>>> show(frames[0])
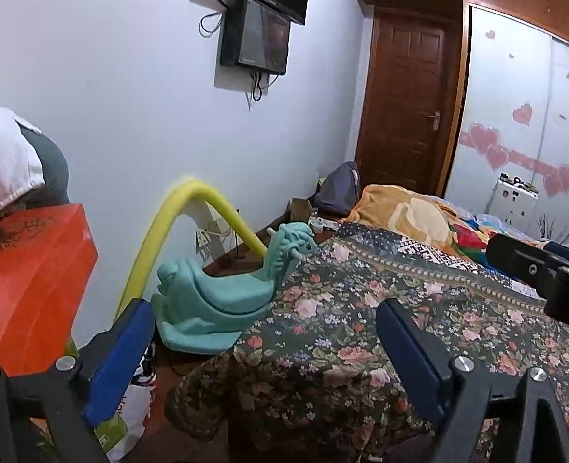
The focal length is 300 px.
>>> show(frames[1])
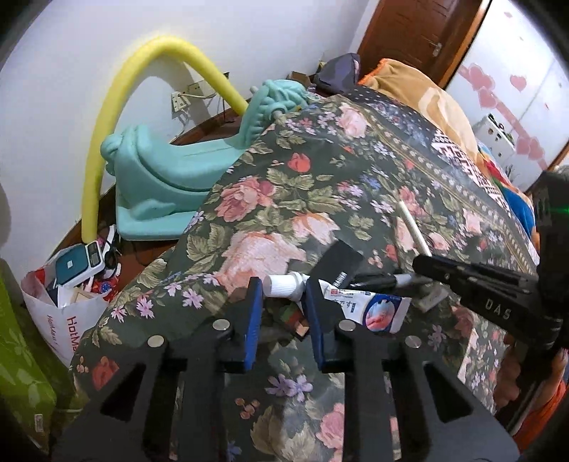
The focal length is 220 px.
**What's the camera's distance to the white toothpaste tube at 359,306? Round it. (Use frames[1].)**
around 12 centimeters

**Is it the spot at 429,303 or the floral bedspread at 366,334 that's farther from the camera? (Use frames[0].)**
the spot at 429,303

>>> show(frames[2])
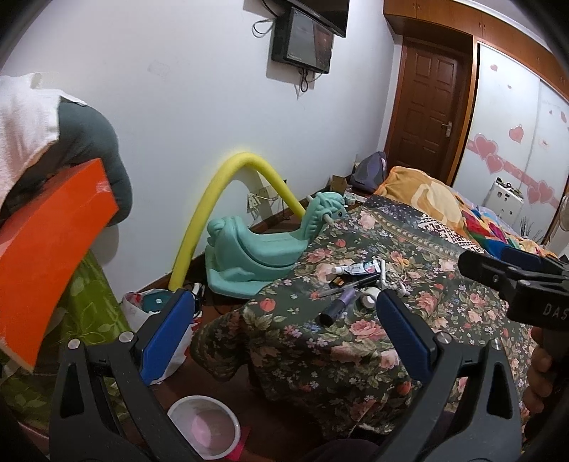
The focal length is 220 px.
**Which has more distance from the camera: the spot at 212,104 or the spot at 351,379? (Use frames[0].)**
the spot at 212,104

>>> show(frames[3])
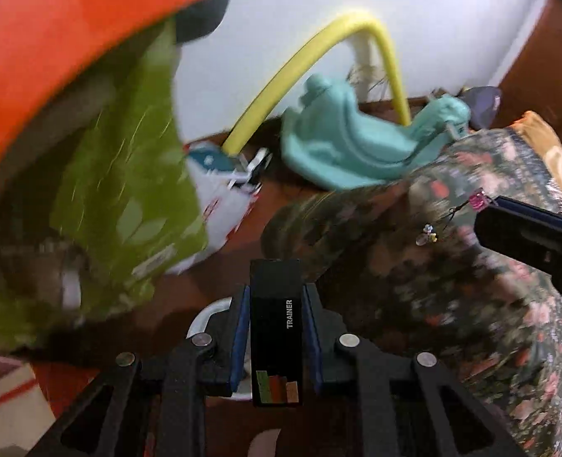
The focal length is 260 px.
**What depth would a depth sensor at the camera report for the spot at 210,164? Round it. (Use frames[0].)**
around 115 centimeters

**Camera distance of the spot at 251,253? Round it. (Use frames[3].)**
around 71 centimeters

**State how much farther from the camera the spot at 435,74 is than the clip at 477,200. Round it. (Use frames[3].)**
around 88 centimeters

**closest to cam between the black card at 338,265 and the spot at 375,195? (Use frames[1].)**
the black card at 338,265

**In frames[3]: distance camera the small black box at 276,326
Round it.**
around 11 centimeters

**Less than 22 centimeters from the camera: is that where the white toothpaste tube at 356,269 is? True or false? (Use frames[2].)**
false

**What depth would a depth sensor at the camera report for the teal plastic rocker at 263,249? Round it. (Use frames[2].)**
around 86 centimeters

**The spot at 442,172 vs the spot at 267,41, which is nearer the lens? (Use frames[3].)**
the spot at 442,172

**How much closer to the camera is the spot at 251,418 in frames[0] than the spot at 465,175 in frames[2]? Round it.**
110 centimeters

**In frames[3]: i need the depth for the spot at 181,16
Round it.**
around 30 centimeters

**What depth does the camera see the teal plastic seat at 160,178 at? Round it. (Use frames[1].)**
around 47 centimeters

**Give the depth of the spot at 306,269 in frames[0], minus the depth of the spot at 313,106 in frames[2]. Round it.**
-47 centimeters

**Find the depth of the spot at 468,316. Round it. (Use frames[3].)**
around 24 centimeters

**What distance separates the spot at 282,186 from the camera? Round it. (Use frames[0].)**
around 186 centimeters

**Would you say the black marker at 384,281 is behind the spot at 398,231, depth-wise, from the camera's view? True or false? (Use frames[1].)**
false

